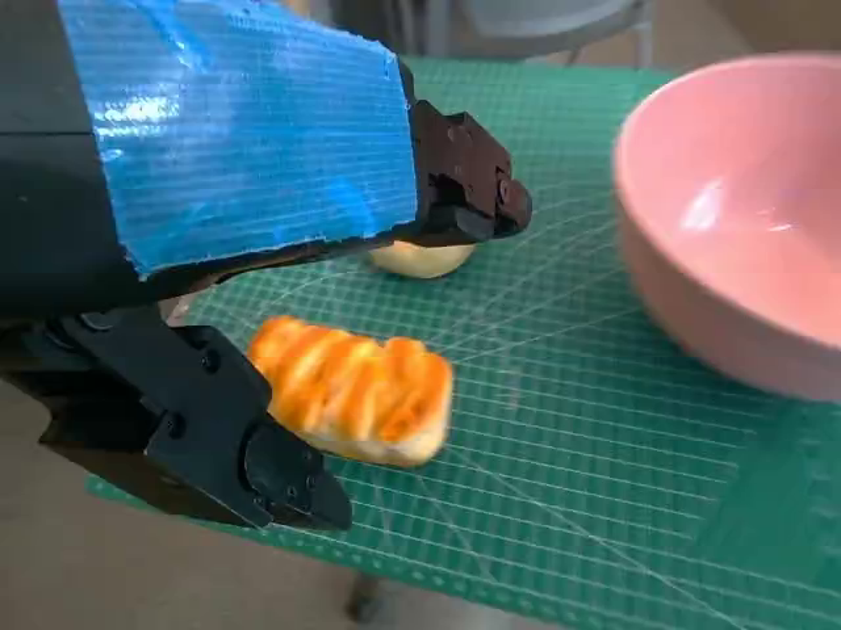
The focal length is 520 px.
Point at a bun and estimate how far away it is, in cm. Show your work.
Location: (363, 399)
Edges: (336, 453), (357, 336)
Size in the image = sqrt((357 - 336)**2 + (453 - 336)**2) = 119 px
Real size ~ 5.6 cm
Depth = focal length * real size / size in the image = 520 * 5.6 / 119 = 24.5 cm
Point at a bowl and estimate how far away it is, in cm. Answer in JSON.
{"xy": [728, 156], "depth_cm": 29.0}
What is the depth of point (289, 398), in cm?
24.1
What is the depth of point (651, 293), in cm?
23.0
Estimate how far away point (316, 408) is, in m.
0.236
